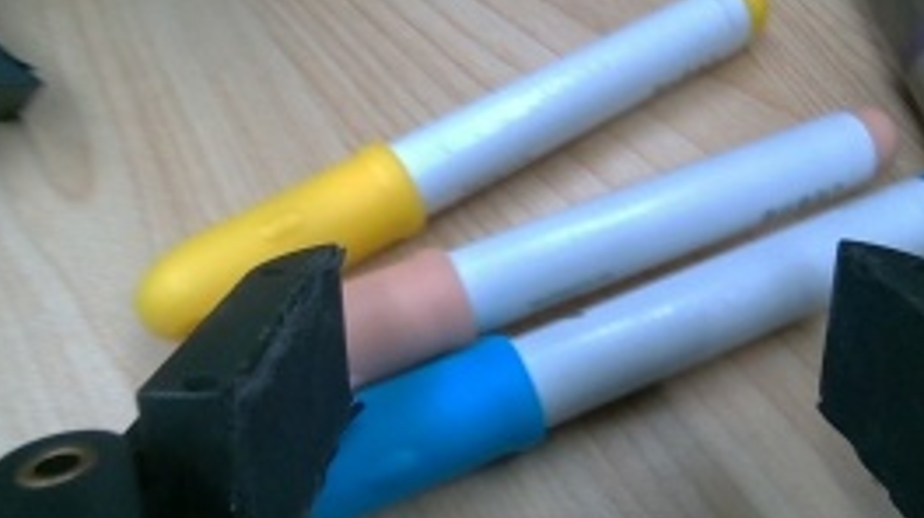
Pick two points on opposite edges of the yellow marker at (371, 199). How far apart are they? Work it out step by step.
Physical size ≈ 13.2 cm
Edge pixels: (141, 315), (767, 2)
Size in the image = √((767 - 141)² + (315 - 2)²) = 700 px
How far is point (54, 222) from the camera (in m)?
0.138
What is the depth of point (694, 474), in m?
0.118
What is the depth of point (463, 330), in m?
0.116
